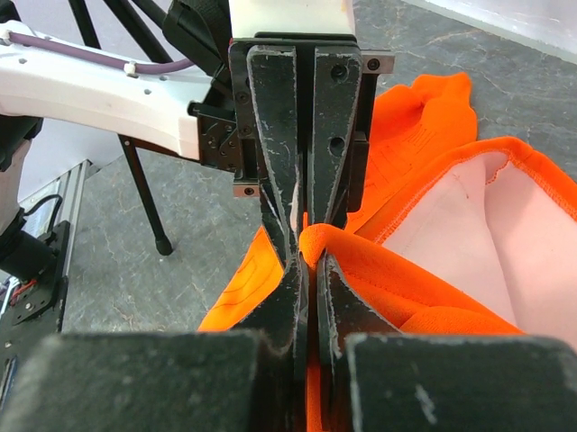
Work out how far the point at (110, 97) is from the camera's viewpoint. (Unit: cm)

30.7cm

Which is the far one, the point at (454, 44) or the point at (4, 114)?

the point at (454, 44)

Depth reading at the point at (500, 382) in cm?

3.0cm

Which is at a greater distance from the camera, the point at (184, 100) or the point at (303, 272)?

the point at (184, 100)

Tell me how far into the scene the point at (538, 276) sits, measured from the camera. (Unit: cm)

28.5cm

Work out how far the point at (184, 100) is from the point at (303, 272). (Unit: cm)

22.3cm

